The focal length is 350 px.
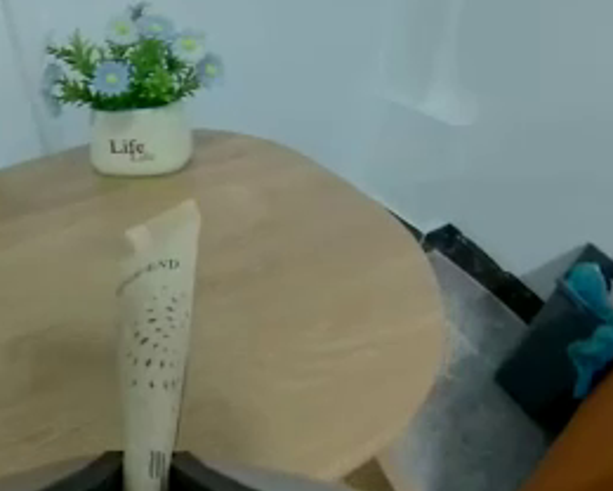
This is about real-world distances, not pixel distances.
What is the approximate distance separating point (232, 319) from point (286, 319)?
1.48 inches

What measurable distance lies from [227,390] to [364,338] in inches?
3.97

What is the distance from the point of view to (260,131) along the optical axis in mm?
839

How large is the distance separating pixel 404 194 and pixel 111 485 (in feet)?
3.656

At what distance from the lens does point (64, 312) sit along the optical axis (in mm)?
210

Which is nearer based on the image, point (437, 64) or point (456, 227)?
point (437, 64)

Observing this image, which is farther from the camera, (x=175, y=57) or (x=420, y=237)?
(x=420, y=237)

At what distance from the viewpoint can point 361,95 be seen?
3.268 ft

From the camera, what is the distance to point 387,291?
11.49 inches

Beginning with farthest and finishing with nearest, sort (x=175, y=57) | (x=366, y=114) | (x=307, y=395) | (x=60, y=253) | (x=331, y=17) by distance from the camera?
(x=366, y=114)
(x=331, y=17)
(x=175, y=57)
(x=60, y=253)
(x=307, y=395)

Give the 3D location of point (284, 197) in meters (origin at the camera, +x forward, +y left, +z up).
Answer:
(0.377, 0.022, 0.050)

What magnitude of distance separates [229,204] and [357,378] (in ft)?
0.682

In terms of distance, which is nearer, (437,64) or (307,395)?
(307,395)

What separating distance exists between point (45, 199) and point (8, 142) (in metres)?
0.275

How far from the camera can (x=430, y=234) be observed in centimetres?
109.5

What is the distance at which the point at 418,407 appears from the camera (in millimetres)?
217

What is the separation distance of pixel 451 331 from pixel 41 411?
3.115 ft

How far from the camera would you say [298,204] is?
369 millimetres

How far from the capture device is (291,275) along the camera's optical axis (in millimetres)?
286

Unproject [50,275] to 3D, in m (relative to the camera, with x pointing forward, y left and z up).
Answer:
(0.235, 0.202, -0.022)

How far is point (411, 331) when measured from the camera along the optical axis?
0.264 meters

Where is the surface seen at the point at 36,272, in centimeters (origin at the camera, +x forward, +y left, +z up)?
(23.3, 21.6, -1.9)

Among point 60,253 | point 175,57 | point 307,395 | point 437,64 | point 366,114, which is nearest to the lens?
point 307,395
